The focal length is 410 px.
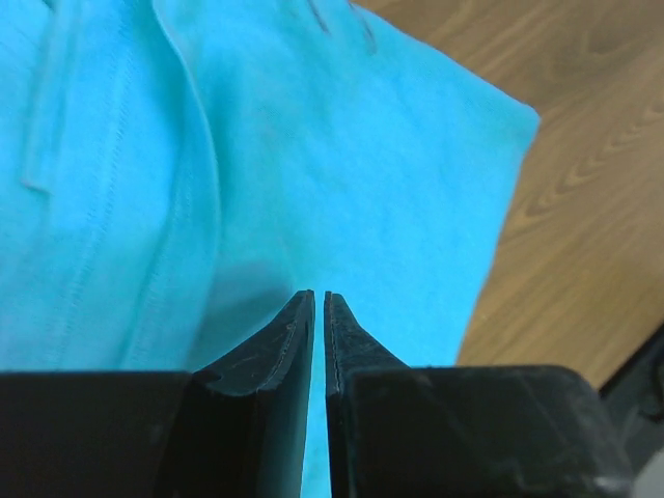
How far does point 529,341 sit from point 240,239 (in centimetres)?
22.2

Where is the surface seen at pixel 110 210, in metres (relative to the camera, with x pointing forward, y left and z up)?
(0.142, 0.079, 0.016)

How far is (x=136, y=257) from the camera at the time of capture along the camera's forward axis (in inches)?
5.86

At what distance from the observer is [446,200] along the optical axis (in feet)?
0.68

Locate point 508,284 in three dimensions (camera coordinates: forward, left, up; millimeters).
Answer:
(260, -112, -19)

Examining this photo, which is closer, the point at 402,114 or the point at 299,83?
the point at 299,83

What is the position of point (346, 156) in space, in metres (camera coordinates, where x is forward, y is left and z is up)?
(0.178, -0.005, 0.043)

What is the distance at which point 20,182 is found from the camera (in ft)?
0.43

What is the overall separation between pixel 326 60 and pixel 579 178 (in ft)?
0.65

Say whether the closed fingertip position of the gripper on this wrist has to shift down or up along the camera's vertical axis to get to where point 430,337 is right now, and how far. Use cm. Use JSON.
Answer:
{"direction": "down", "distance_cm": 2.9}

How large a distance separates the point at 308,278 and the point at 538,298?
0.18 metres

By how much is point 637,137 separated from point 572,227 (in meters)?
0.09

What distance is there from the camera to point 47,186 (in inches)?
5.26

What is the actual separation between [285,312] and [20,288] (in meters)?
0.09

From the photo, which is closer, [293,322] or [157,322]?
[293,322]

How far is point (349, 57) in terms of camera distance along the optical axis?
16.9 centimetres

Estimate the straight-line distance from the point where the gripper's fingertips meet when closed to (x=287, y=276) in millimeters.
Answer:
31

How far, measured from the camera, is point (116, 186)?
0.14 meters

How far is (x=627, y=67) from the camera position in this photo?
0.27 m

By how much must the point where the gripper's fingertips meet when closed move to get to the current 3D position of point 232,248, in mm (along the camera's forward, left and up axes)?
(11, 35, 19)

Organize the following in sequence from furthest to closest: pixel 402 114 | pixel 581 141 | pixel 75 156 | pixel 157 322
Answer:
1. pixel 581 141
2. pixel 402 114
3. pixel 157 322
4. pixel 75 156

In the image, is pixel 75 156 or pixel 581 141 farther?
pixel 581 141

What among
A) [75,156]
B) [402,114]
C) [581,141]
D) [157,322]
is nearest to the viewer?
[75,156]

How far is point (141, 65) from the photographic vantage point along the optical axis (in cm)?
13.7

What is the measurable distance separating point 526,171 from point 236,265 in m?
0.18

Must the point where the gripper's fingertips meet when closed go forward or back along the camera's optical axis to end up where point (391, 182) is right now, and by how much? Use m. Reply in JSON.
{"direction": "forward", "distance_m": 0.041}

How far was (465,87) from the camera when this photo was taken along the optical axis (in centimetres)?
19.5
